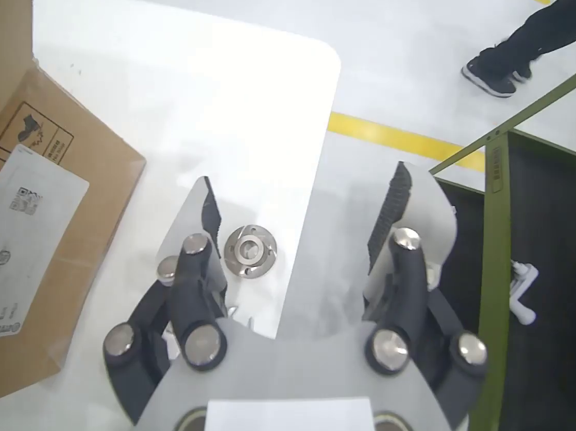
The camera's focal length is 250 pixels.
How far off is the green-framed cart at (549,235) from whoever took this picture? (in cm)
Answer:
50.6 cm
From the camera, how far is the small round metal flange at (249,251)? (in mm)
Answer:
256 mm
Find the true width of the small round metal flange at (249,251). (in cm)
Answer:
5.6 cm
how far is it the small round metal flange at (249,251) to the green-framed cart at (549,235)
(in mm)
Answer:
659 mm
